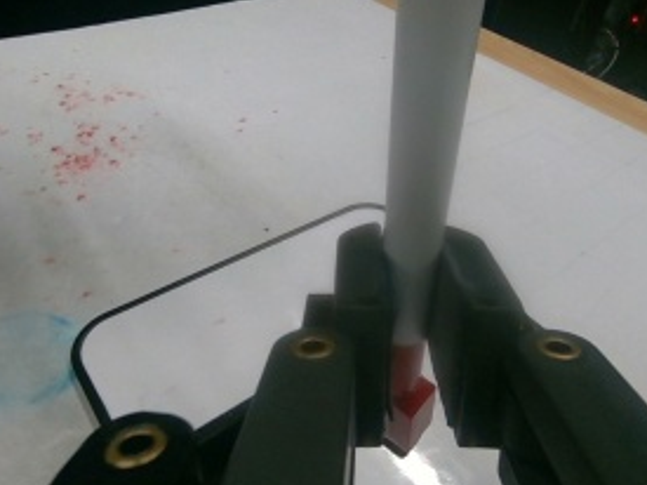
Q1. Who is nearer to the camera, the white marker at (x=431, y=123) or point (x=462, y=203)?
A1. white marker at (x=431, y=123)

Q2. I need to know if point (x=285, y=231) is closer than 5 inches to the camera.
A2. no

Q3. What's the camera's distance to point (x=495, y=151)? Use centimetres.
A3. 32

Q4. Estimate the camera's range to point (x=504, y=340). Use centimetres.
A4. 7

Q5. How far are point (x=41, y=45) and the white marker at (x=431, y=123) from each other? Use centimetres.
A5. 42

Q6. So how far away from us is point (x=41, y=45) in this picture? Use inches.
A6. 16

